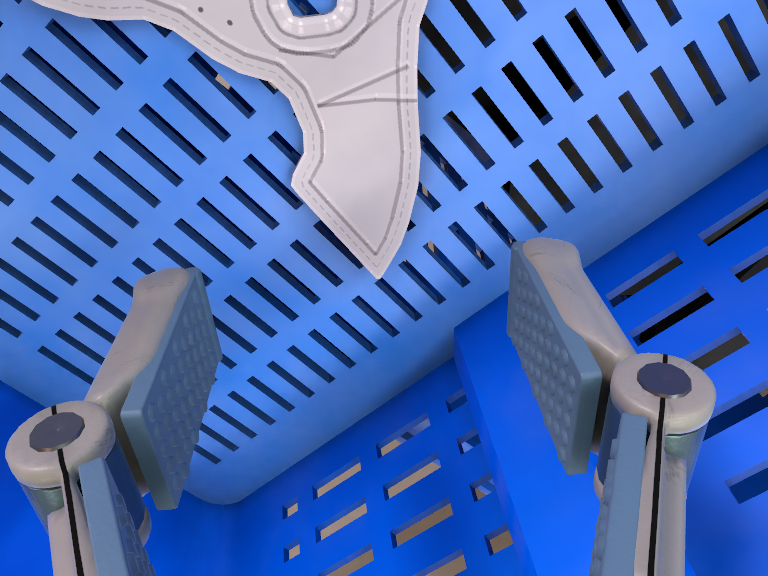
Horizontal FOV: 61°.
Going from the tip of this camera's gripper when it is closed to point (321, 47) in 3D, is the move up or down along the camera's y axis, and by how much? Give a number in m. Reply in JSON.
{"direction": "up", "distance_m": 0.076}

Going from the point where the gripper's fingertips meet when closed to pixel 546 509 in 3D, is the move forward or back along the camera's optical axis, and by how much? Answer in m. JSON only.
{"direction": "forward", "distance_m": 0.041}

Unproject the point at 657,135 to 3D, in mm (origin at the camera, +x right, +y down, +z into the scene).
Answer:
(87, -48, 205)

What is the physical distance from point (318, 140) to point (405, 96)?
0.095 ft

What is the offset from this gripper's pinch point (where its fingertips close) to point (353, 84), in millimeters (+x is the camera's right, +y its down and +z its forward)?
(-4, -67, 50)

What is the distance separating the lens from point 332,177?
199mm

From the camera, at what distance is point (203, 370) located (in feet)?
0.436

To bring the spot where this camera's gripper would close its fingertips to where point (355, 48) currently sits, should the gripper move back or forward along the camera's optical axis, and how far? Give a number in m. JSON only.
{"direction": "forward", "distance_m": 0.045}

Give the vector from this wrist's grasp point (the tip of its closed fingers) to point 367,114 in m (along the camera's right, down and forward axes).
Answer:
(0.000, -0.059, 0.054)

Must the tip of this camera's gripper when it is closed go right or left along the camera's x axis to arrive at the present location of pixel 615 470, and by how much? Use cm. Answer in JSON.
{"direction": "right", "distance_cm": 3.5}

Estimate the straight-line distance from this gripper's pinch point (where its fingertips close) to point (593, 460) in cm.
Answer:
8.4

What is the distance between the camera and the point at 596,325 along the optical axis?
111 mm

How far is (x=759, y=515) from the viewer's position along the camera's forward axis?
0.502ft

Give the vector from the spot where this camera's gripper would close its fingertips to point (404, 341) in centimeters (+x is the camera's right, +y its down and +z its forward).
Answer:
(1.2, 1.2, 10.8)

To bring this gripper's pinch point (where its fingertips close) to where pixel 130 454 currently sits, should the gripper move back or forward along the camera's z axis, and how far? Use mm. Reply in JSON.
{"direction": "back", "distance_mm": 25}

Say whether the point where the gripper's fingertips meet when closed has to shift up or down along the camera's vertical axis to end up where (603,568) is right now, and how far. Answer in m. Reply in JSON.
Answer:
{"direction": "down", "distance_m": 0.024}

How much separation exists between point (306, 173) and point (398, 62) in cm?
4.3

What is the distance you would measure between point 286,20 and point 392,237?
71 millimetres

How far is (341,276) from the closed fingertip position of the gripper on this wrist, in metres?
0.092

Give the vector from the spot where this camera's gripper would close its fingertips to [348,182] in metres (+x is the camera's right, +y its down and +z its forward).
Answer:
(-0.006, -0.041, 0.064)
